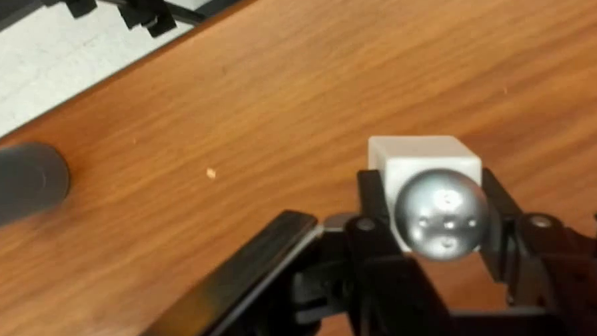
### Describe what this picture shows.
A black gripper holds a shiny silver ball by a white block above a brown wooden surface, with a dark grey rounded object at the left edge.

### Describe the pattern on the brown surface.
It has a streaky wood-grain pattern.

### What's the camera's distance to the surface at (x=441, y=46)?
roughly 0.250m

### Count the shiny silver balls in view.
There is one shiny silver ball.

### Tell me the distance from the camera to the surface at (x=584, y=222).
roughly 0.256m

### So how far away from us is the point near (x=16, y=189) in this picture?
roughly 0.262m

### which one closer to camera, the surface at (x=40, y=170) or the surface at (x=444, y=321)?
the surface at (x=444, y=321)

